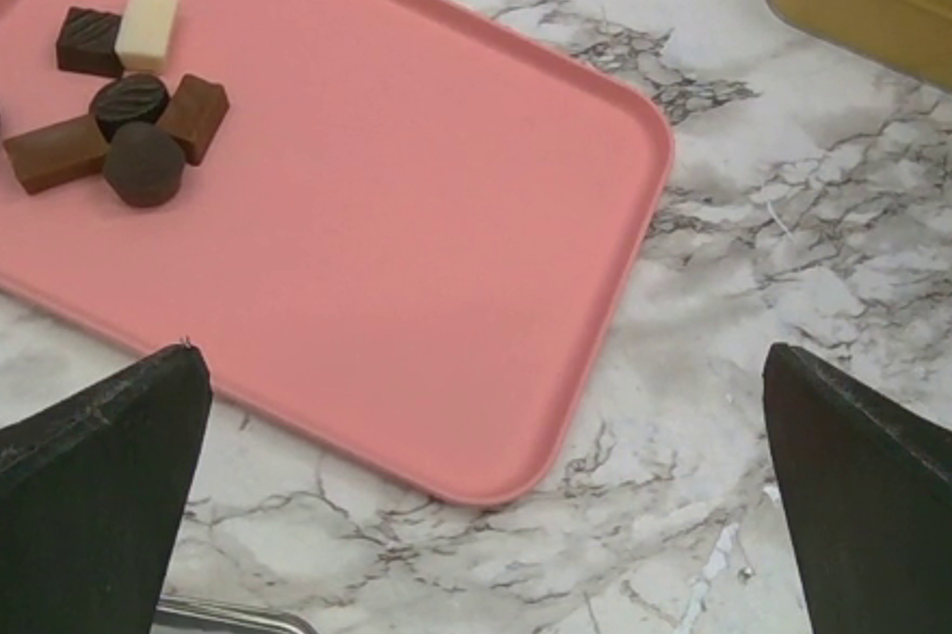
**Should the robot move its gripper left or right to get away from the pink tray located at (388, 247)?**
right

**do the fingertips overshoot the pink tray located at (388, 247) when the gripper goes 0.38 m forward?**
yes

